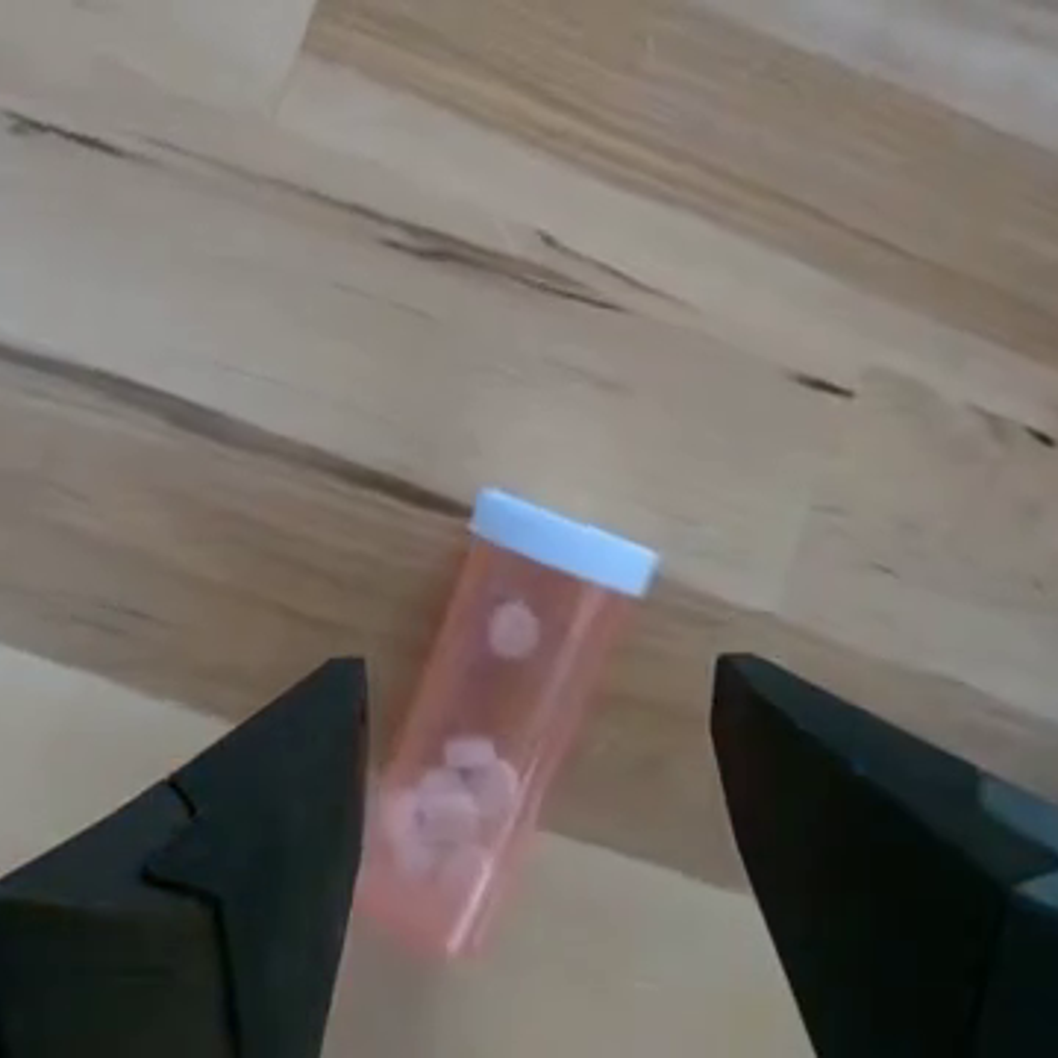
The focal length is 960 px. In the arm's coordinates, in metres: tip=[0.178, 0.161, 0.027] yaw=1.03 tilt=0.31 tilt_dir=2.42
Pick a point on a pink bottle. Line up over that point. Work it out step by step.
Pink bottle: at (495, 733)
Going straight down, the gripper lands at: (519, 633)
Offset right in the image: about -0.005 m
Offset up in the image: about -0.016 m
Image right, in the arm's axes = (cos(yaw), sin(yaw)) = (cos(1.03), sin(1.03)) = (0.515, 0.857)
Image up, in the arm's axes = (-sin(yaw), cos(yaw)) = (-0.857, 0.515)
Move = offset right * image right + offset up * image up = -0.005 * (0.515, 0.857) + (-0.016) * (-0.857, 0.515) = (0.011, -0.013) m
Target = tip + move = (0.178, 0.161) + (0.011, -0.013) = (0.189, 0.148) m
Length of the move = sqrt(0.011^2 + (-0.013)^2) = 0.017 m
Already lined up (within 0.02 m)? 0.017 < 0.02, so yes
